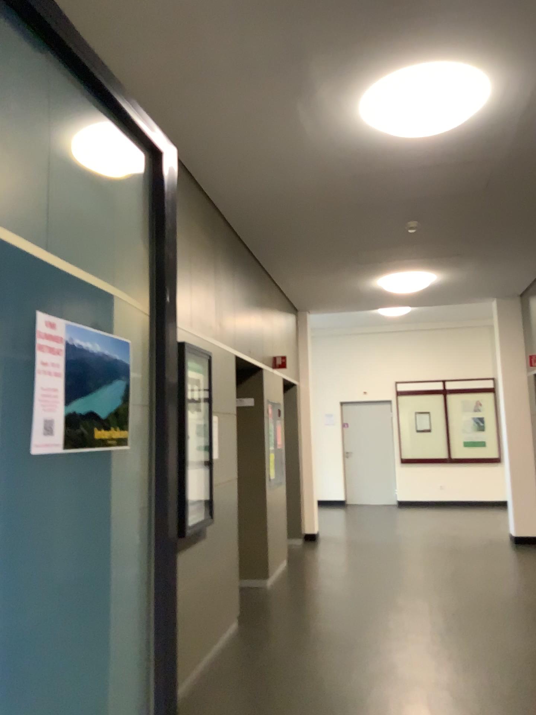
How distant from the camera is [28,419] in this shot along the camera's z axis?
3.92 ft

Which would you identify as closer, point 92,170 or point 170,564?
point 170,564

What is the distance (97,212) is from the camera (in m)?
1.58

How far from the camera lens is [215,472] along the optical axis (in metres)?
4.18

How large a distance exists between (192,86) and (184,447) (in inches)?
71.0

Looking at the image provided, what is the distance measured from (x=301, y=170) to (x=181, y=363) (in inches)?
58.3

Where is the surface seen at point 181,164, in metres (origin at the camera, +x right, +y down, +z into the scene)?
(-0.54, -1.17, 3.63)

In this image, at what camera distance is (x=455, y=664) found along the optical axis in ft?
11.7

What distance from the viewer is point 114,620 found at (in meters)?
1.50

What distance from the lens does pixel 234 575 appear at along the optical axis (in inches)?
180

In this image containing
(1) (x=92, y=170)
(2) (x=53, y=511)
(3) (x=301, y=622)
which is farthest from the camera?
(3) (x=301, y=622)

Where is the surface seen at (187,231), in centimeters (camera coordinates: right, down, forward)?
(-53, -80, 383)

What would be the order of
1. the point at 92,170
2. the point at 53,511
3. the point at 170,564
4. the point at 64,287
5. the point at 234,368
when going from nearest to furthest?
the point at 53,511, the point at 64,287, the point at 170,564, the point at 92,170, the point at 234,368

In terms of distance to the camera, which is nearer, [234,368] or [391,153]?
[391,153]

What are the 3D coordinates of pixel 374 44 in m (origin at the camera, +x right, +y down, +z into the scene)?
(0.46, -1.36, 2.59)

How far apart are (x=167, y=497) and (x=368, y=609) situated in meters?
3.43

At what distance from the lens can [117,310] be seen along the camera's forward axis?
167 cm

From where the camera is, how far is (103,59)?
8.48 feet

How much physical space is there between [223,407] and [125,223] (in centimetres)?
279

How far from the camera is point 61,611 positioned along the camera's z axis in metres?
1.28

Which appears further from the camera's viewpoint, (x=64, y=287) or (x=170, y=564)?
(x=170, y=564)

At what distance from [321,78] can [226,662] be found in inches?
133

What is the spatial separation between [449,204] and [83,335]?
3.61 metres
